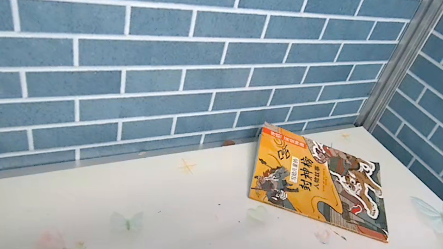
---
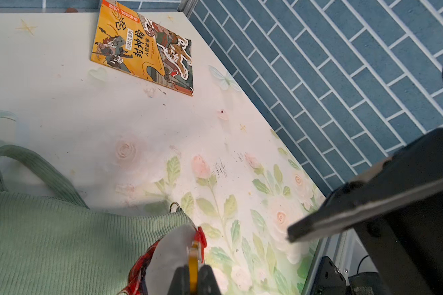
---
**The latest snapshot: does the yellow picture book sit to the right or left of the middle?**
Left.

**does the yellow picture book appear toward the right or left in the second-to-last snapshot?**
Right.

